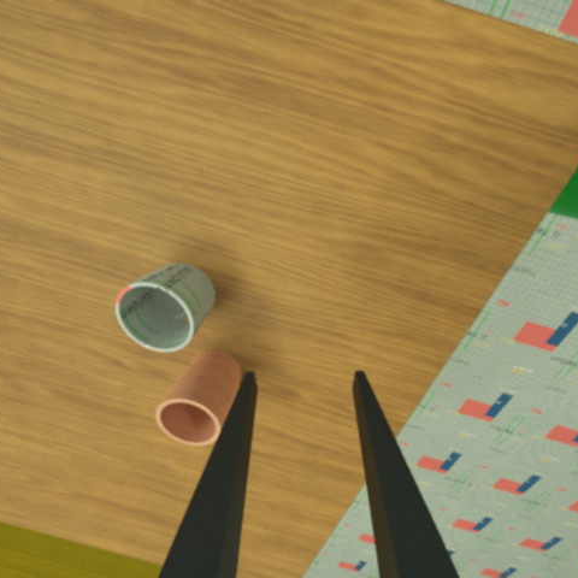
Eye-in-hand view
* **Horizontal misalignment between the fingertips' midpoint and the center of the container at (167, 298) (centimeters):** 8 centimeters
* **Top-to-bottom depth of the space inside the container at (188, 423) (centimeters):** 4 centimeters
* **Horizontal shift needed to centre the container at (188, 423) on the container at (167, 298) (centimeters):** 6 centimeters
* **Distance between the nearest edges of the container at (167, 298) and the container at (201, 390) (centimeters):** 2 centimeters
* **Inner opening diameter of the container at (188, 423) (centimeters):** 3 centimeters
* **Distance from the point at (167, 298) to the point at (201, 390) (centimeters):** 6 centimeters
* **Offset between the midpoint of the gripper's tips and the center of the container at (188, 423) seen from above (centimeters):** 9 centimeters
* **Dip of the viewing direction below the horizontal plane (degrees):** 63 degrees
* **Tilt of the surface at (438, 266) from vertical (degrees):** 90 degrees
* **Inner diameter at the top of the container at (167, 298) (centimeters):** 4 centimeters
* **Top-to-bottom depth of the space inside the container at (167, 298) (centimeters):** 3 centimeters
